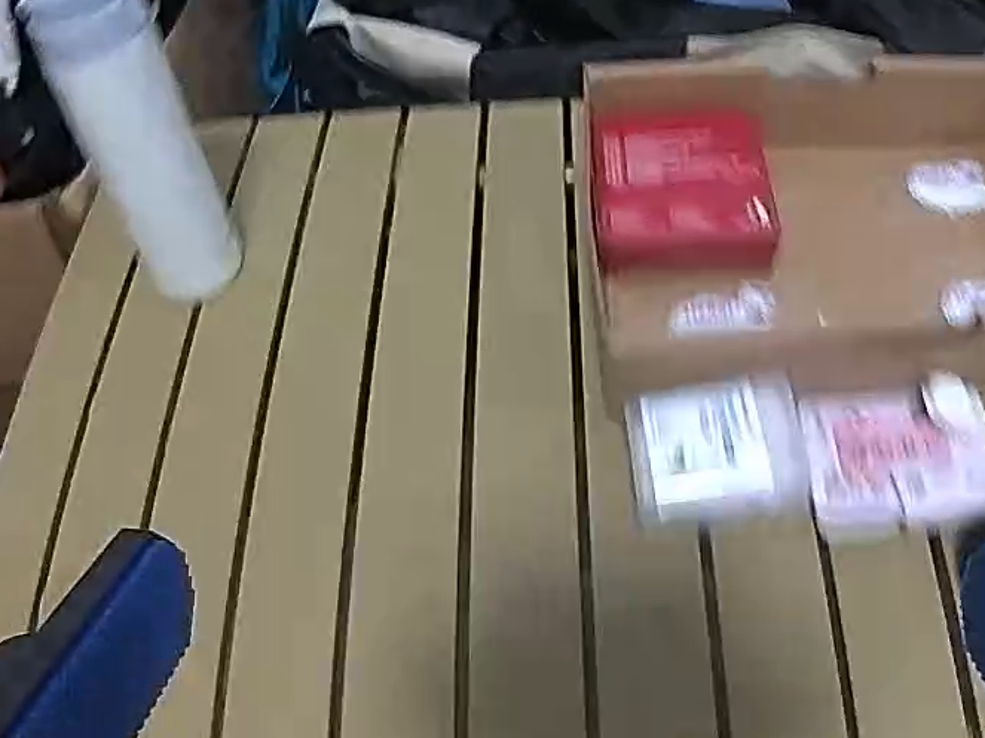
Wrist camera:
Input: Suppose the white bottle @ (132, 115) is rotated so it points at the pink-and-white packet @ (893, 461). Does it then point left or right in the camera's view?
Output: Right
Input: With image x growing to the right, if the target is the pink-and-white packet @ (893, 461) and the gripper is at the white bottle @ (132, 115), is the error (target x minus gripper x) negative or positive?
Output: Positive
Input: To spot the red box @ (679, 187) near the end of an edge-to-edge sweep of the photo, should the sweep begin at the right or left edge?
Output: Left
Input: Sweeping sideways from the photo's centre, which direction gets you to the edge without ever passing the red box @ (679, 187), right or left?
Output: Left
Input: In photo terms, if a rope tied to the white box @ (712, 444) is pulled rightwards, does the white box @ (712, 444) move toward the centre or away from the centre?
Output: Away from the centre
